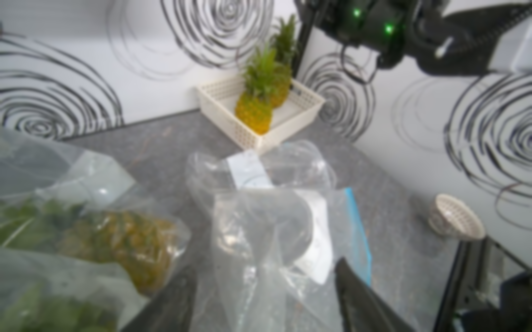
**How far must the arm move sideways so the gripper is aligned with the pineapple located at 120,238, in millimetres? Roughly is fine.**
170 mm to the left

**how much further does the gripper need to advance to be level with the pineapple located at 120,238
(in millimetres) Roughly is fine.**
99 mm

